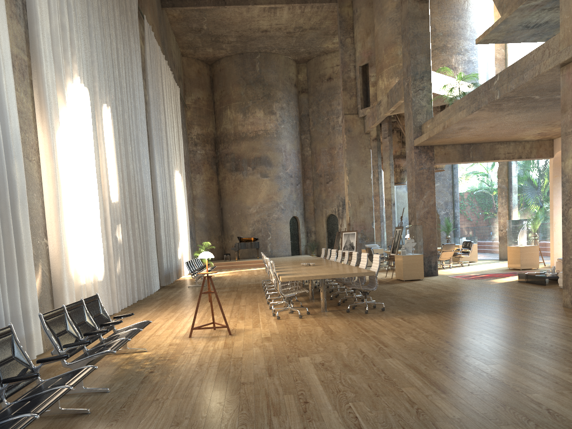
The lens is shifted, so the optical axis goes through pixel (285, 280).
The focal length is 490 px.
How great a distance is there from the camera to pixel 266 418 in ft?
12.8

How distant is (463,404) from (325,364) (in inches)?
69.9

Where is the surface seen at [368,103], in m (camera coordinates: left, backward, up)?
(-3.76, -22.27, 8.07)

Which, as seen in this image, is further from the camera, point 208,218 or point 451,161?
point 208,218

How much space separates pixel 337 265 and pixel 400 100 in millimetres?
8476

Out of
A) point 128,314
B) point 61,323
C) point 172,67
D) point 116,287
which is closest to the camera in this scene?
point 61,323

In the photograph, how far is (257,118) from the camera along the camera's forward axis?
88.8 feet

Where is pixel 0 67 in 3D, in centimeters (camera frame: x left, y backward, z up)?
(341, -587, 255)

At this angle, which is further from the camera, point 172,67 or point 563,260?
point 172,67

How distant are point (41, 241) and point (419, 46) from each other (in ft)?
39.1

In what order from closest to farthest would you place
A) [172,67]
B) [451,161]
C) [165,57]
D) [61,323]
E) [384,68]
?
[61,323] < [451,161] < [384,68] < [165,57] < [172,67]

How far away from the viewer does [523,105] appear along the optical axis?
10160 mm

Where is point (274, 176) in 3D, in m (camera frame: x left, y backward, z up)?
(0.64, -27.49, 5.83)

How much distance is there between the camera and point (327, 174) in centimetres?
2832

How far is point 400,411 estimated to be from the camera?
153 inches

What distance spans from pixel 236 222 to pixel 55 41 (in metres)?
20.3

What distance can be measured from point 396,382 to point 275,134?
80.5 ft

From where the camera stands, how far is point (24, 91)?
6917mm

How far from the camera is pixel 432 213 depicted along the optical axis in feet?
47.8

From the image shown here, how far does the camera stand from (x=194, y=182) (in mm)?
27414

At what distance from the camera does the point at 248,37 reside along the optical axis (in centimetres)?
2478

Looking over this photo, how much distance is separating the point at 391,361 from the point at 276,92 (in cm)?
2467

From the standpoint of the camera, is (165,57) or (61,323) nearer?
(61,323)
